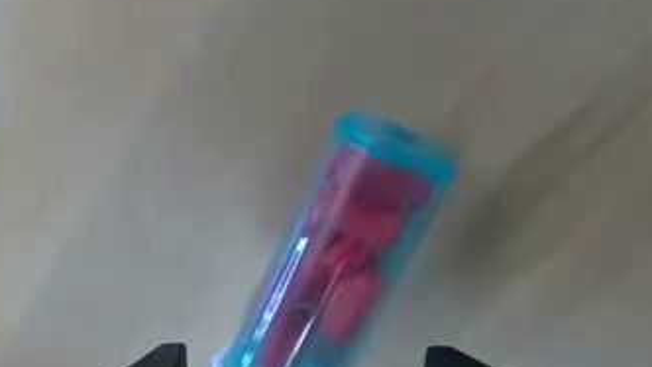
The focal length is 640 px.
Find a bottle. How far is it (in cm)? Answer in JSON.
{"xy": [387, 173], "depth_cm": 12.1}
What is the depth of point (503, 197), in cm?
11.9
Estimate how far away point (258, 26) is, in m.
0.12
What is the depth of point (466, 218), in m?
0.12
